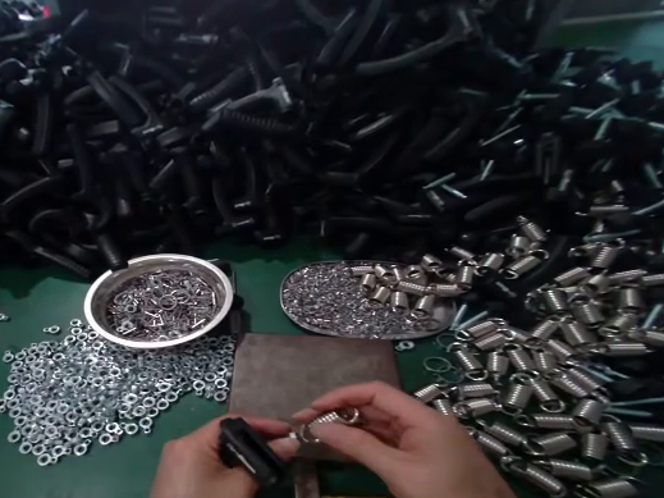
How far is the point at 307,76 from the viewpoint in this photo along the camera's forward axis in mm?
522

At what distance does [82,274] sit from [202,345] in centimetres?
21.6

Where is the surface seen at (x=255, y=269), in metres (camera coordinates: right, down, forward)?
(-0.093, 0.034, 0.507)

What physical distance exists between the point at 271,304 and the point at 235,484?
0.880ft

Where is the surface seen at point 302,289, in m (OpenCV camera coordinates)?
(-0.034, 0.062, 0.478)

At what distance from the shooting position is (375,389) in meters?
0.248

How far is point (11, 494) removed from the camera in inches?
9.46

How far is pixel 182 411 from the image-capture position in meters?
0.335

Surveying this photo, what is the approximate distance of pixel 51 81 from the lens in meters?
0.448

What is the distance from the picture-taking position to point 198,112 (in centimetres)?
47.8

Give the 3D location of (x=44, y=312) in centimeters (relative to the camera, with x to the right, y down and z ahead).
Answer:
(-34.5, 9.7, 40.6)

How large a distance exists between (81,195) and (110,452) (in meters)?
0.371

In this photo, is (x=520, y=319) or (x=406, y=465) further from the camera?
(x=520, y=319)

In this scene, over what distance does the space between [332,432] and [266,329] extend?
20.5cm

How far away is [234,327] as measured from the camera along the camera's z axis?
16.63 inches

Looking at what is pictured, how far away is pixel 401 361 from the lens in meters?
0.422

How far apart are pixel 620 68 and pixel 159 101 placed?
0.436m

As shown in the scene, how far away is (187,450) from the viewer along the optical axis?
0.216 metres

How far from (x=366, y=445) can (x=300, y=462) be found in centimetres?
9.6
